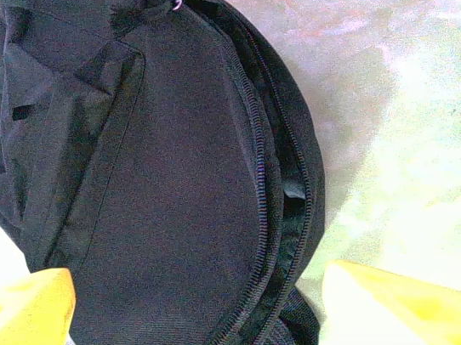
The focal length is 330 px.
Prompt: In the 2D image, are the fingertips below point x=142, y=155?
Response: yes

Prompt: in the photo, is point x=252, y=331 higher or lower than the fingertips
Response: lower

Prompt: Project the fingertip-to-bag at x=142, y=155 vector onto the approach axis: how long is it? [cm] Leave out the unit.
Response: 15.9

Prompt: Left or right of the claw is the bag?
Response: left

